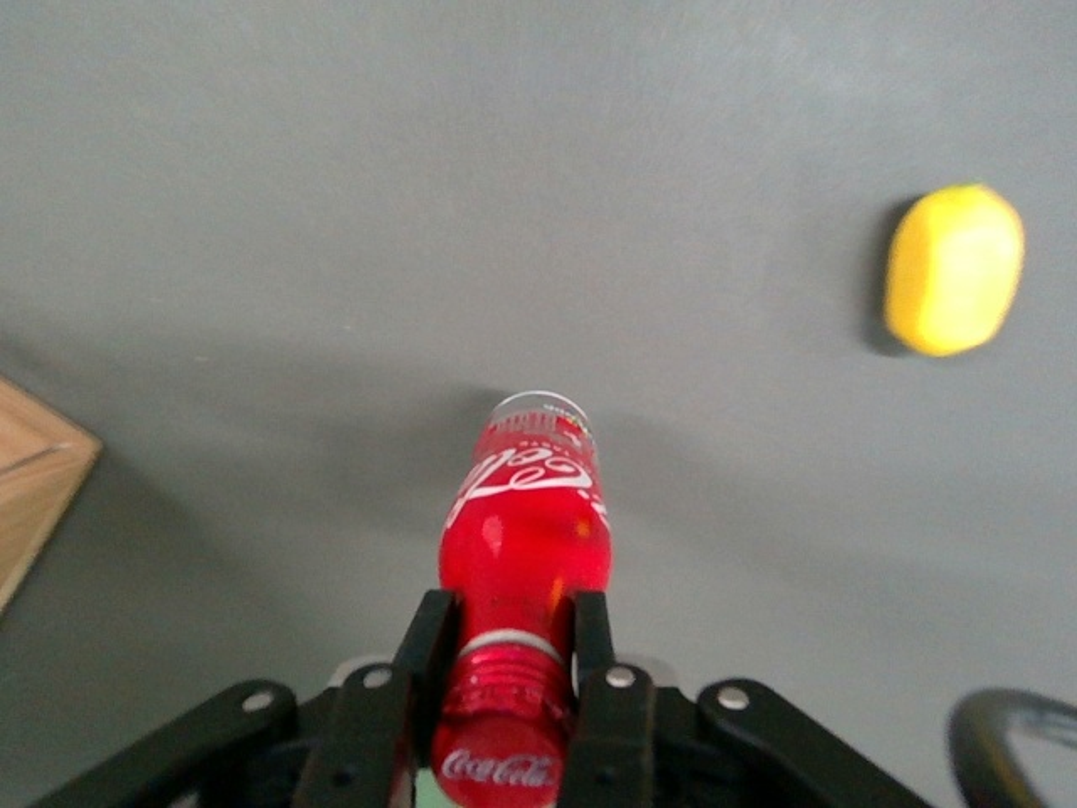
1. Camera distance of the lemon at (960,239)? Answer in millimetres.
294 mm, roughly.
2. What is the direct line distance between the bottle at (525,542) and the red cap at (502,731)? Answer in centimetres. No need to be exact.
Straight line: 5 cm.
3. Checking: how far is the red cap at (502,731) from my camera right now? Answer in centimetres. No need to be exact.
Around 11 cm.
